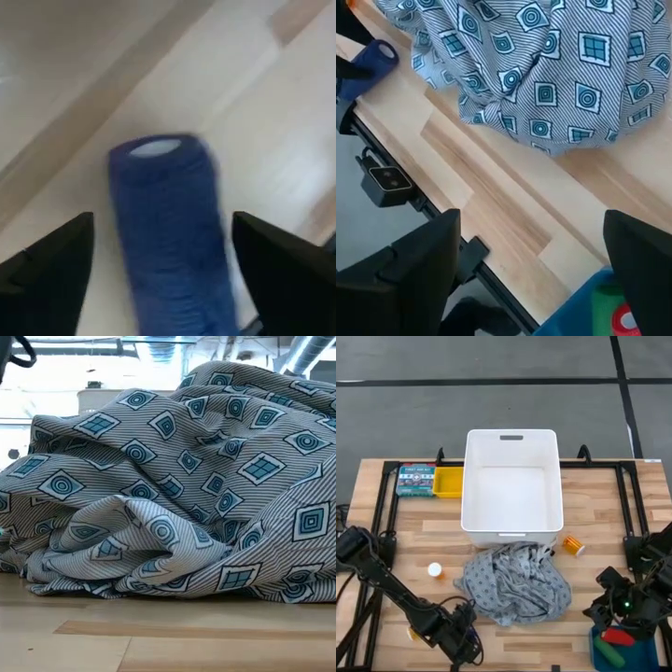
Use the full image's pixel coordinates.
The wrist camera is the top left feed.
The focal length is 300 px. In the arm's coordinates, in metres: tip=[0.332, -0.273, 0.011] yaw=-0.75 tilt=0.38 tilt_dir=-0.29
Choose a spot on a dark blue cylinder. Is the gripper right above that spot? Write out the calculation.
Dark blue cylinder: pixel (165, 229)
Where the gripper would land: (168, 223)
Error right in the image: about -0.002 m
Error up in the image: about -0.001 m
Image right, in the arm's axes = (cos(yaw), sin(yaw)) = (cos(-0.75), sin(-0.75)) = (0.732, -0.682)
Image up, in the arm's axes = (-sin(yaw), cos(yaw)) = (0.682, 0.732)
Move = error right * image right + error up * image up = -0.002 * (0.732, -0.682) + (-0.001) * (0.682, 0.732) = (-0.002, 0.001) m
New position = tip + move = (0.332, -0.273) + (-0.002, 0.001) = (0.330, -0.272) m
Distance to move = sqrt((-0.002)^2 + 0.001^2) = 0.002 m
Lined up (within 0.02 m)? 0.002 < 0.02, so yes
